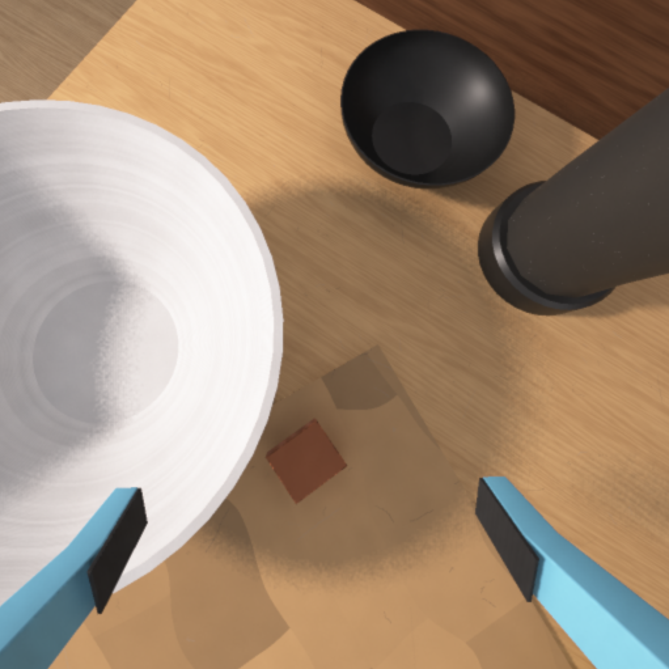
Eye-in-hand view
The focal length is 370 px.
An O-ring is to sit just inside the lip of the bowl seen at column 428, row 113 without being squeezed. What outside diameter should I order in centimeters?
11.1 cm

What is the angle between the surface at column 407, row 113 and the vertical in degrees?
90 degrees

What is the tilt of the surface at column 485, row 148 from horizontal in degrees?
51 degrees

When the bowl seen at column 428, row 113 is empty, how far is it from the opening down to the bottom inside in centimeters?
3.2 cm

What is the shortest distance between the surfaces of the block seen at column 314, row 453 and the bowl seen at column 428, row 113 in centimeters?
15.5 cm

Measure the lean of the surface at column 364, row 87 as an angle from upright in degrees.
42 degrees

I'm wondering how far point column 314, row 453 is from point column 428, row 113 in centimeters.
25.4 cm

